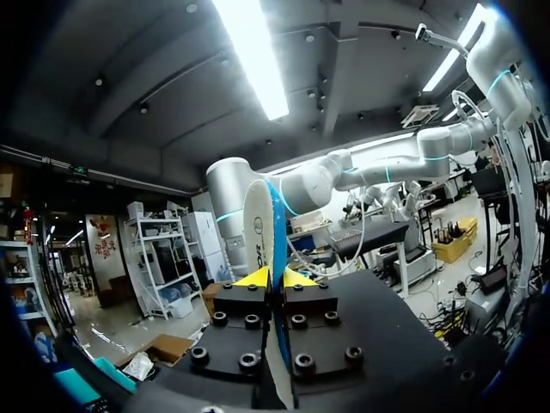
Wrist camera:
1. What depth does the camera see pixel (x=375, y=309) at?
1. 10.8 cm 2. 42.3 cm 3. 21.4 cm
2.
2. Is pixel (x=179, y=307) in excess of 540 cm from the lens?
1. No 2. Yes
1.
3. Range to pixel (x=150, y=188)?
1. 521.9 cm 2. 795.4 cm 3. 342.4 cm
3.
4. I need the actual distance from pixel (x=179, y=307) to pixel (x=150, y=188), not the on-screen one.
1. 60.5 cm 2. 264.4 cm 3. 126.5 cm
2.
